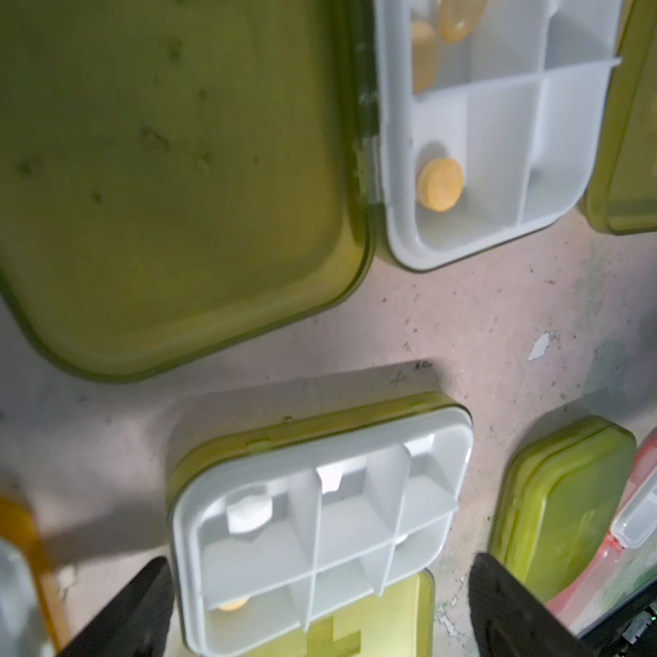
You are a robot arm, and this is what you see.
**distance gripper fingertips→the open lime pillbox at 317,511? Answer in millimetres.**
approximately 11 millimetres

